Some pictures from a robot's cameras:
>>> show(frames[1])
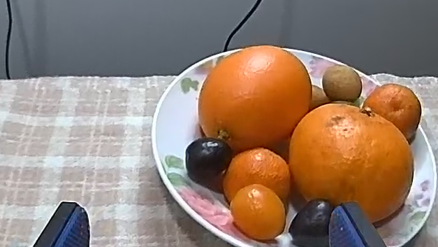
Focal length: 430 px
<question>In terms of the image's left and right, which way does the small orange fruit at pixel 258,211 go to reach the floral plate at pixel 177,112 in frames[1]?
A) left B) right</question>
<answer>A)</answer>
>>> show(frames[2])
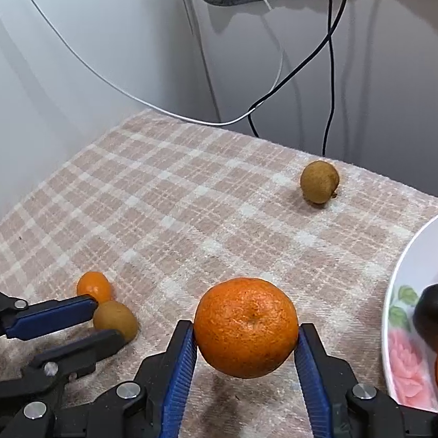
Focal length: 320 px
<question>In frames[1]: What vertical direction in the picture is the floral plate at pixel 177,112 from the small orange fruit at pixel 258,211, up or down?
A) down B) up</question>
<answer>B)</answer>
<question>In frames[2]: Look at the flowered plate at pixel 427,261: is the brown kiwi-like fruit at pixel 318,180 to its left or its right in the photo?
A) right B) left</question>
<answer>B)</answer>
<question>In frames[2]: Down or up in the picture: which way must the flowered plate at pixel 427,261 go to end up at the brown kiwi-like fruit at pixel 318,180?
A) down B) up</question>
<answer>B)</answer>
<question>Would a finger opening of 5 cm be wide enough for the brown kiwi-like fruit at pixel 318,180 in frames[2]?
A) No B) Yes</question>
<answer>B)</answer>
